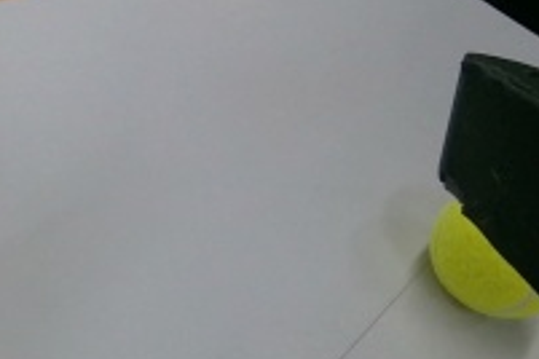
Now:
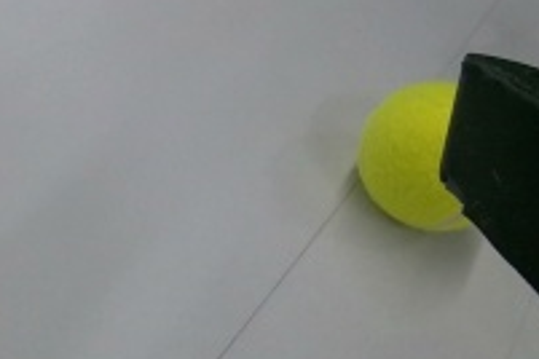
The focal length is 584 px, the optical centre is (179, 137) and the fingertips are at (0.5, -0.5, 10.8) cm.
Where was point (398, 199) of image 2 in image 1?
[467, 284]
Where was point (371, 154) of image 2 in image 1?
[444, 240]
